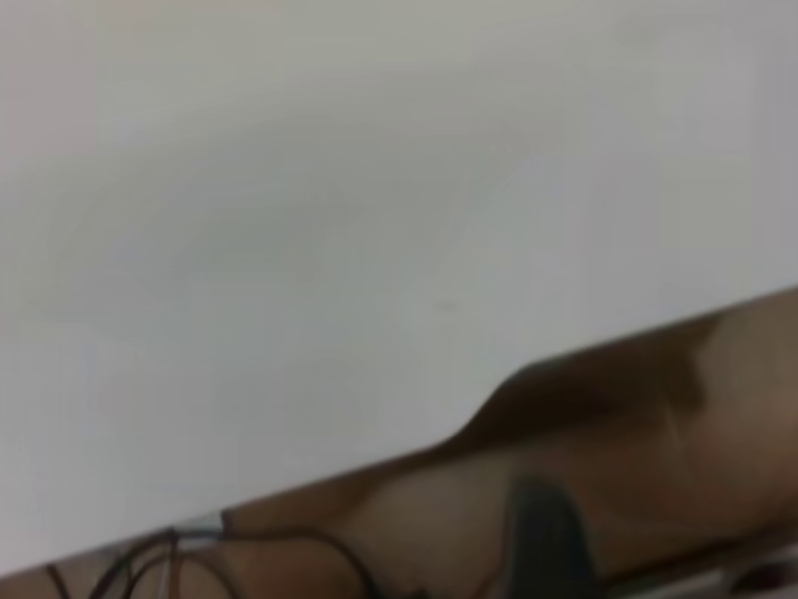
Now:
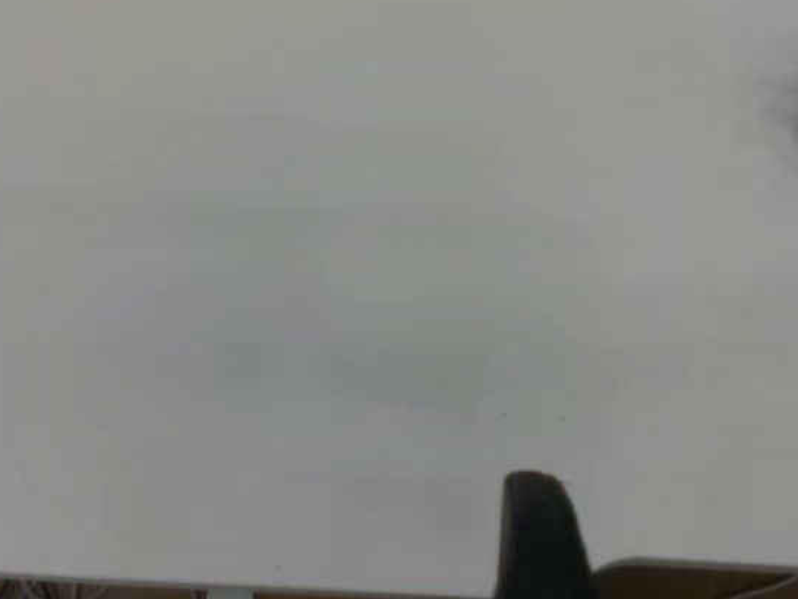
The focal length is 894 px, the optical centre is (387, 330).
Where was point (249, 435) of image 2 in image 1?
[116, 376]
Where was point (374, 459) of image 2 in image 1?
[254, 357]
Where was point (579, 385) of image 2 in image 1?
[437, 210]
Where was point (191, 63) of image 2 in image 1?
out of view
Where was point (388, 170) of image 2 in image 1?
[160, 27]
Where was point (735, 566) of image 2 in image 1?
[632, 340]
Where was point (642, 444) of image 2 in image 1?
[514, 250]
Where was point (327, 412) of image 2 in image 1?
[188, 324]
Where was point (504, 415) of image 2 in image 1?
[371, 266]
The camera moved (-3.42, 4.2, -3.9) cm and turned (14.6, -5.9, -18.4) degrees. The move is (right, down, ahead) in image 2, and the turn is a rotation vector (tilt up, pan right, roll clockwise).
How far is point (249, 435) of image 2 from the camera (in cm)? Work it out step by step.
Match in image 1: (116, 376)
Lens distortion: small
With the camera's turn undone = (116, 376) rotated by (-14.6, 5.9, 18.4) degrees = (168, 528)
Parallax in y = 528 - 435 = 93 px
Pixels from centre = 528 - 330 = 198 px
Depth = (focal length * move down - pixels from centre * move ahead) / parallax = (894 * 4.2 - 198 * (-3.9)) / 93 = (3754.8 - (-772.2)) / 93 = 4527 / 93 = 48.7 cm
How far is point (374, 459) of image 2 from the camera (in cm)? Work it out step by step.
Match in image 1: (254, 357)
Lens distortion: small
With the camera's turn undone = (254, 357) rotated by (-14.6, 5.9, 18.4) degrees = (304, 556)
Parallax in y = 556 - 459 = 97 px
Pixels from centre = 556 - 330 = 226 px
Depth = (focal length * move down - pixels from centre * move ahead) / parallax = (894 * 4.2 - 226 * (-3.9)) / 97 = (3754.8 - (-881.4)) / 97 = 4636.2 / 97 = 47.8 cm
